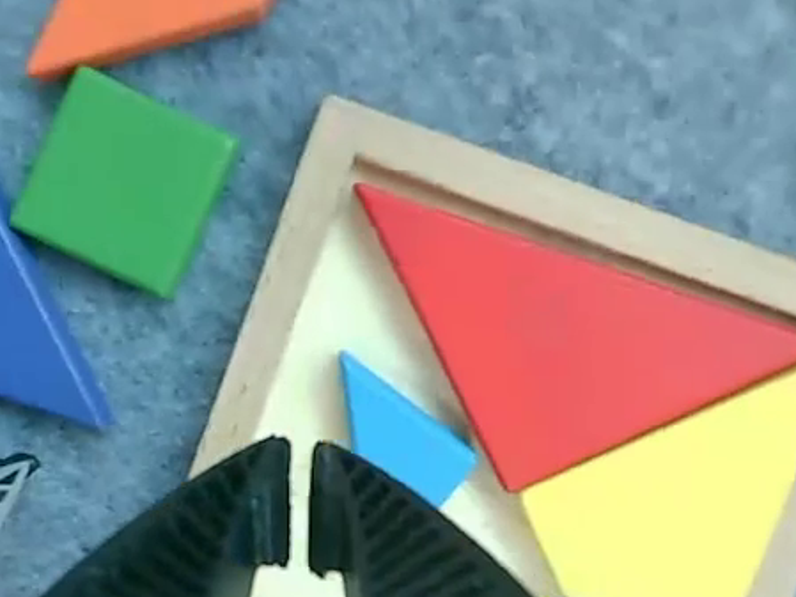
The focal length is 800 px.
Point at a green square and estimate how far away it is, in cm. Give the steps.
Position in the image: (128, 179)
Edge pixels: (43, 146), (207, 219)
Apparent size = √((207 − 43)² + (219 − 146)²) = 180 px
Actual size ≈ 3.4 cm
Distance = focal length × actual size ÷ apparent size = 800 × 3.4 ÷ 180 = 15.1 cm
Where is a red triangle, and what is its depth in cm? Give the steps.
Position in the image: (573, 355)
Edge pixels: (515, 490), (592, 262)
Apparent size = √((592 − 515)² + (490 − 262)²) = 241 px
Actual size ≈ 4.6 cm
Distance = focal length × actual size ÷ apparent size = 800 × 4.6 ÷ 241 = 15.3 cm
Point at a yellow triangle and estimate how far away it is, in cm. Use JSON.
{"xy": [655, 532], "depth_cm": 15.4}
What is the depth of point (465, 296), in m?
0.15
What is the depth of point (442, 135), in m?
0.15
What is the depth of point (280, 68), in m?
0.16
